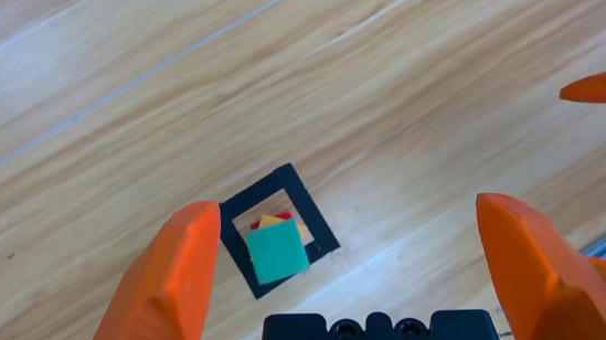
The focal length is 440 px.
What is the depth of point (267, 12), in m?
0.455
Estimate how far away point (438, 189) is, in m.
0.459
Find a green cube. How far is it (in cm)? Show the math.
Location: (276, 254)
Edge pixels: (270, 226), (285, 278)
Size in pixels = √((285 - 270)² + (278 - 226)²) = 54 px
True size ≈ 4.1 cm
Distance from the camera = focal length × true size / size in pixels = 440 × 4.1 / 54 = 33.4 cm
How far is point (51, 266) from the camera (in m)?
0.435
